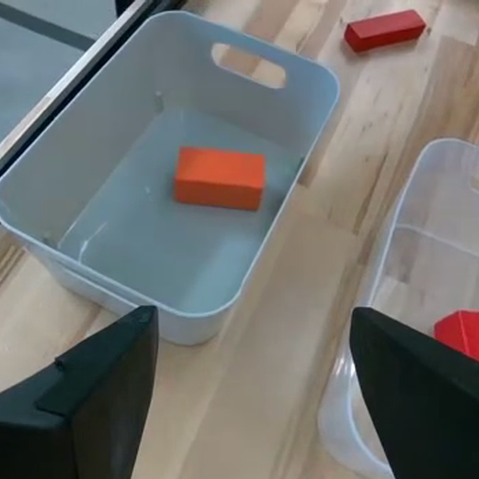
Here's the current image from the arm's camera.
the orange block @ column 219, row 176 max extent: 6.1 centimeters.
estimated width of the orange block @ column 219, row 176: 3.8 centimeters.
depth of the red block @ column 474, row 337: 26.3 centimeters.
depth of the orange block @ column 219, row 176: 30.4 centimeters.
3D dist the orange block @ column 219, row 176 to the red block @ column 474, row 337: 18.8 centimeters.
